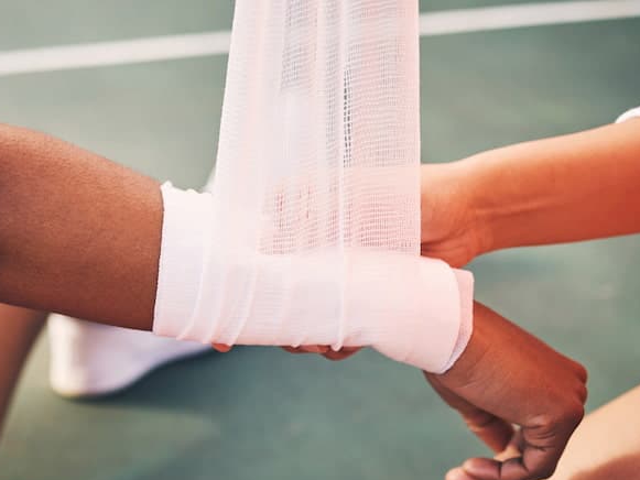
<question>Are the camera and the white bandage wrap at 307,294 separated by more than 50 centimetres? (yes/no)</question>
<answer>yes</answer>
<question>Checking: how far is the point at 344,313 from my camera right now? (in cm) Roughly is fine. Tell me briefly.</question>
<answer>The point at 344,313 sits about 83 centimetres away.</answer>
<question>From the camera, how far is the point at 403,56? (in cm) Roughly is fine. Tell me briefly.</question>
<answer>About 83 centimetres.</answer>
